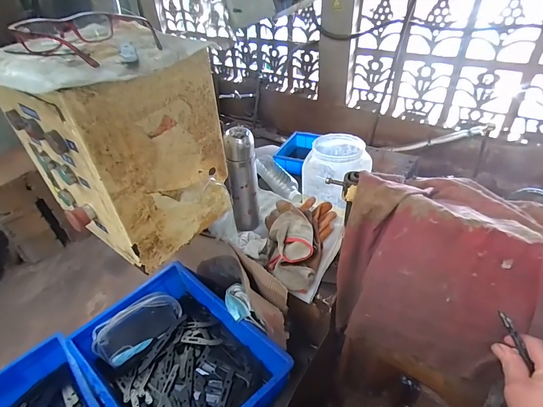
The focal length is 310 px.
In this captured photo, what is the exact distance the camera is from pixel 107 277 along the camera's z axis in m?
1.718

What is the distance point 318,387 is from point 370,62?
2.309 meters

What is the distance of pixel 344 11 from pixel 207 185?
229.0 centimetres

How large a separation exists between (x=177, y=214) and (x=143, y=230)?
56 mm

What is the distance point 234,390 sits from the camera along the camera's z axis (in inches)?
26.56

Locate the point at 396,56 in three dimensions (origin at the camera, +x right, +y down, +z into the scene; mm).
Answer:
(874, -1034, 2188)

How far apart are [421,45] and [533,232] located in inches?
82.08

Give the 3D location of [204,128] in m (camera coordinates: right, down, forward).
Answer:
(-0.102, -0.114, 0.471)

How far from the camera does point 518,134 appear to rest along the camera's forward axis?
1.967 meters

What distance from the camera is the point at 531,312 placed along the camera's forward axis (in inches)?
15.57

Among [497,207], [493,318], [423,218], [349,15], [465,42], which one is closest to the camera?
[493,318]

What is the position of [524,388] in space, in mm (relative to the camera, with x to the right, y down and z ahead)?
(250, 182, 324)

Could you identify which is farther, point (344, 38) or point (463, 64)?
point (344, 38)

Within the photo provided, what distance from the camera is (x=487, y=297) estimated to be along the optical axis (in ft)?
1.377

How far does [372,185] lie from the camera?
50.3 cm

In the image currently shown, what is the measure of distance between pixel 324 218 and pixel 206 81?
1.226 feet

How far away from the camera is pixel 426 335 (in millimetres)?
450

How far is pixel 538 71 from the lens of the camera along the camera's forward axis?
1.795 meters

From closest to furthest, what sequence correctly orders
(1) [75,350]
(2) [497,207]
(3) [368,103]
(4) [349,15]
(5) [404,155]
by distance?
(2) [497,207]
(1) [75,350]
(5) [404,155]
(4) [349,15]
(3) [368,103]

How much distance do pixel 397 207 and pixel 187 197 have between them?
32.6 centimetres

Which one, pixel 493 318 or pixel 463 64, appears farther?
pixel 463 64

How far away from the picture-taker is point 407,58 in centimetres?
217.3
